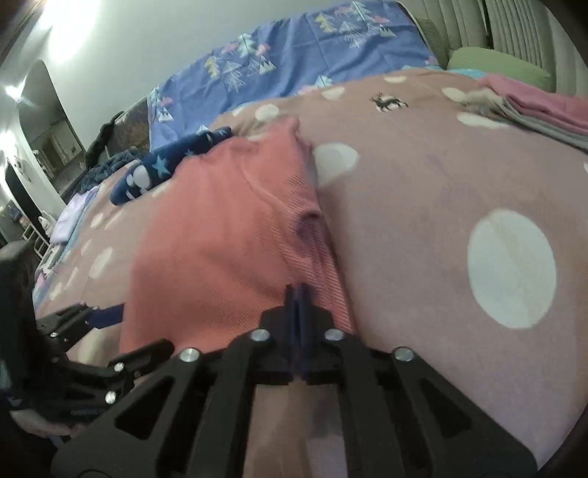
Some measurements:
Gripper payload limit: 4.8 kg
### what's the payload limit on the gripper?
The gripper's payload limit is 4.8 kg.

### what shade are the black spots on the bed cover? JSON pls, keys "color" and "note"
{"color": "white", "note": "the big spots on the cover are pale, not black"}

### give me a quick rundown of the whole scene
A black gripper is at the near edge of a bed, with a coral pink cloth laid out in front of it. The bed has a brownish spotted cover, and other fabrics lie around it, including a navy item with stars, a blue floral fabric and a folded pile on the right. A mirror is visible on the left.

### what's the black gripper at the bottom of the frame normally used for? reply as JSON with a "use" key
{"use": "grasping and holding objects"}

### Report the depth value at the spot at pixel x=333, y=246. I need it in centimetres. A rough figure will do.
It's about 14 cm away.

